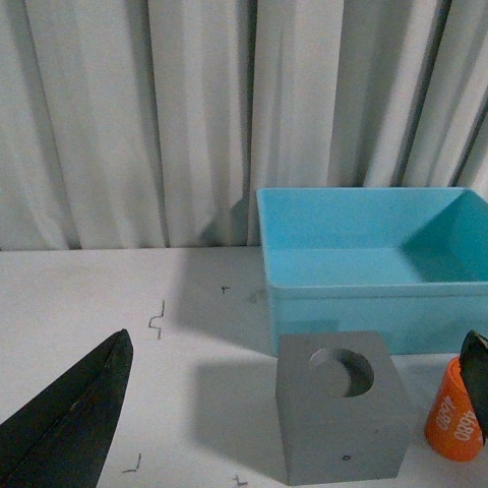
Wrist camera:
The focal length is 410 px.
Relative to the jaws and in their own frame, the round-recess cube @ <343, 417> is 55mm right, 171mm down and 107mm forward.
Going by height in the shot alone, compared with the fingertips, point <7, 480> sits lower.
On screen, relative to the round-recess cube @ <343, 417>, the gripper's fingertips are higher.
